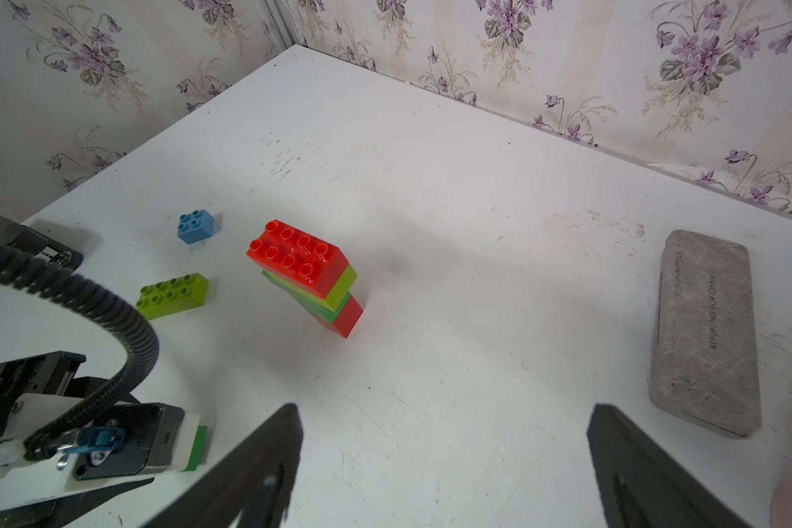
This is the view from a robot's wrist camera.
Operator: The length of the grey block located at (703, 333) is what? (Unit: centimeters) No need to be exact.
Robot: Maybe 16 cm.
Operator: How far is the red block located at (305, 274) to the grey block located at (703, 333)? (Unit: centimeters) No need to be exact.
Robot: I'd say 32 cm.
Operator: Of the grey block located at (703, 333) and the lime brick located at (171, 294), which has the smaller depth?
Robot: That's the grey block.
